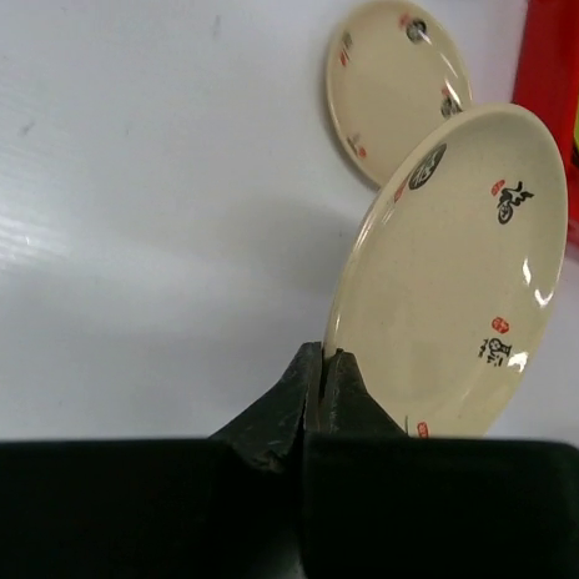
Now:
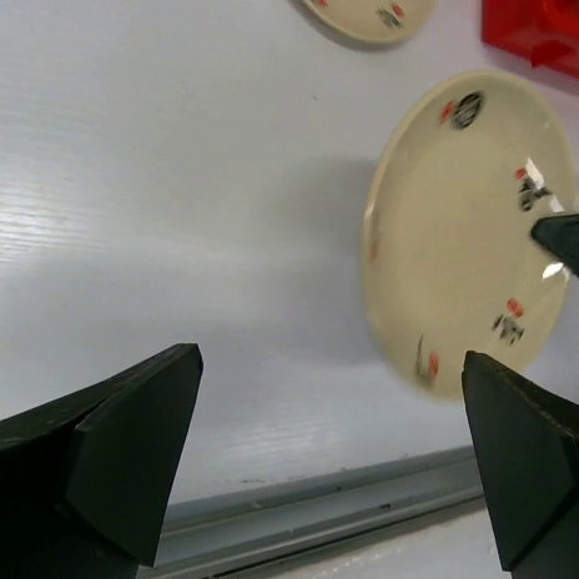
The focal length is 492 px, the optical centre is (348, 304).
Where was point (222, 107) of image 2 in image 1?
[255, 233]
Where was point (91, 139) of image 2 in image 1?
[128, 246]
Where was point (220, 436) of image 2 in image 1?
hidden
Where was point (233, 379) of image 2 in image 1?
hidden
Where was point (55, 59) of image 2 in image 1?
[114, 171]
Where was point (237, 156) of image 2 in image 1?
[259, 279]
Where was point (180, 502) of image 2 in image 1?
out of view
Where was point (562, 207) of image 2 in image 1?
moved
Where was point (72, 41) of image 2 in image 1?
[133, 157]
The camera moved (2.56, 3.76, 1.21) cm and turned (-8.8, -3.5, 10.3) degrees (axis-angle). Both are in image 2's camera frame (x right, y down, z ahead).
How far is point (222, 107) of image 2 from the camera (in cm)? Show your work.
Same point in image 1: (255, 233)
Lens distortion: small
With the camera's turn undone = (255, 233) rotated by (8.8, 3.5, -10.3) degrees = (265, 171)
Shift in y = 171 - 107 = 64 px
Pixels from centre = 171 - 304 = -133 px
Depth = (focal length * move down - pixels from centre * move ahead) / shift = (492 * 3.76 - (-133) * 1.21) / 64 = (1849.92 - (-160.93)) / 64 = 2010.85 / 64 = 31.4 cm
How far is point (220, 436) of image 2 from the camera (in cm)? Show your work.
Same point in image 1: hidden, so can't triangulate
Estimated depth ~ 32.8 cm
